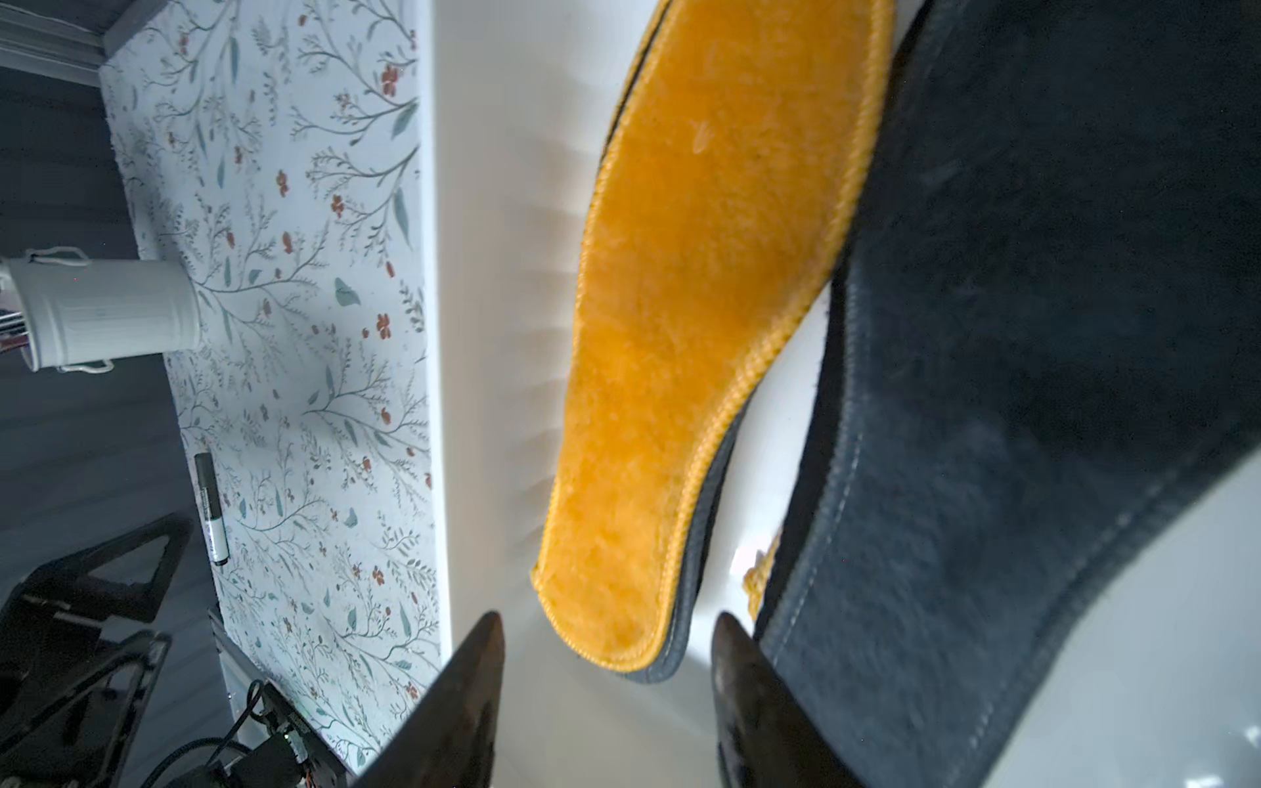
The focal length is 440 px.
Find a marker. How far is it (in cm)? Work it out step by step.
Position in the image: (211, 509)
Endpoints: (199, 453), (221, 564)
Size in pixels = √((221 - 199)² + (564 - 453)²) = 113 px
Actual size ≈ 14.3 cm
Depth = focal length × actual size / size in pixels = 440 × 14.3 / 113 = 55.7 cm
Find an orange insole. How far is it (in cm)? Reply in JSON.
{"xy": [695, 306], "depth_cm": 12.9}
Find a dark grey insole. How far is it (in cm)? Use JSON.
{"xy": [1023, 341], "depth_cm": 9.4}
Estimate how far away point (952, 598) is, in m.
0.109
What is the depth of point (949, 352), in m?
0.101
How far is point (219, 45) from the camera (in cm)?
33.1
